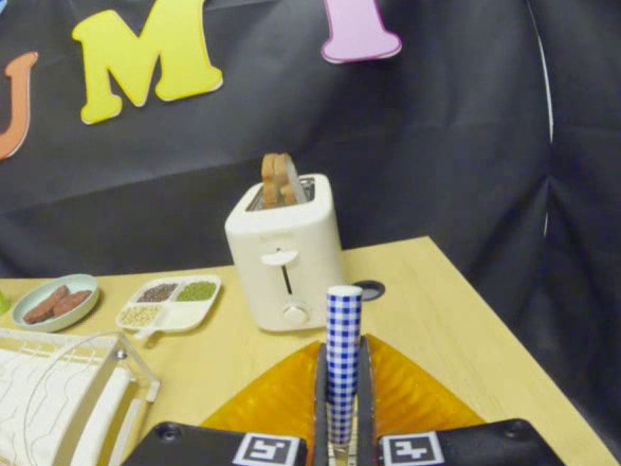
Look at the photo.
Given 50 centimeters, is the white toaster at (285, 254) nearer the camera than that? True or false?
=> True.
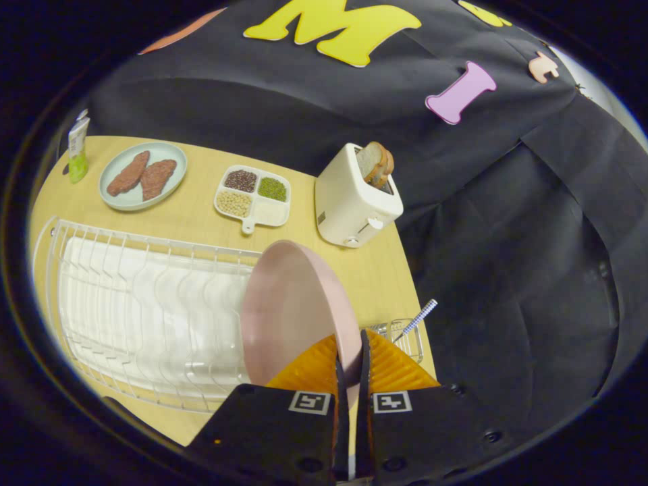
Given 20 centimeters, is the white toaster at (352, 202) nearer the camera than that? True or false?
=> False.
